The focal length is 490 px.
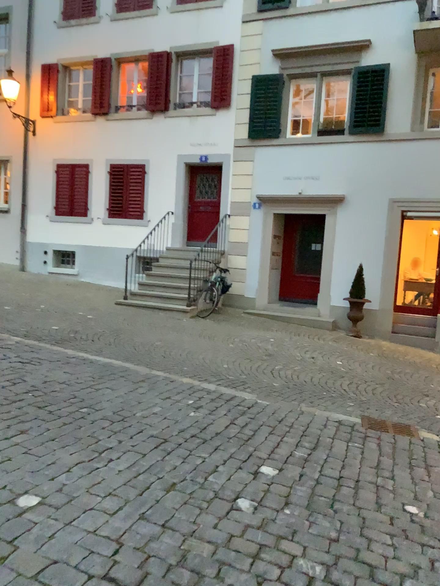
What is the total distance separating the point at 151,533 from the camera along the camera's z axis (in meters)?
2.36

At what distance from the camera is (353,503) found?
301cm

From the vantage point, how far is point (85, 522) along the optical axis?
7.79 feet

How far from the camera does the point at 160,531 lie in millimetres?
2393

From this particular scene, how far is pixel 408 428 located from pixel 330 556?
269 cm

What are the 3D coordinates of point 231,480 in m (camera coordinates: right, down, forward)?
(0.08, 1.24, 3.10)

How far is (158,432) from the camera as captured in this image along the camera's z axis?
3793 millimetres

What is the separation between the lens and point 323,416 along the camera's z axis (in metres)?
4.90

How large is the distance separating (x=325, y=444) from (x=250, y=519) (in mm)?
1634

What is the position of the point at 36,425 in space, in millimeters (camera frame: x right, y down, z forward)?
(-1326, 1013, 3533)

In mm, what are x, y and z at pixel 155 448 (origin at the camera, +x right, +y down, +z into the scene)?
(-450, 1154, 3457)

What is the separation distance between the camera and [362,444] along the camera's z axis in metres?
4.22

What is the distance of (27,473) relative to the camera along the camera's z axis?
2.79 m

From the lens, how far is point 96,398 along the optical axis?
4.39 m
